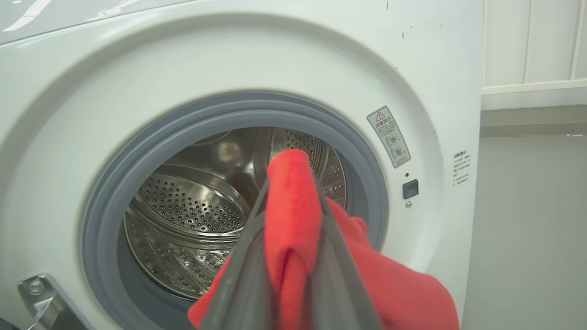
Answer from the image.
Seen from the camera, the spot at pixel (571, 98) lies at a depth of 145.1 centimeters.
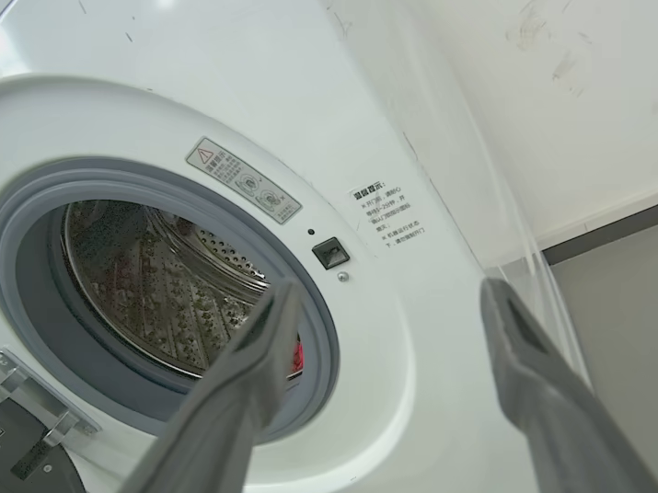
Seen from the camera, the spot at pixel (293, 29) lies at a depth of 25.7 centimeters.
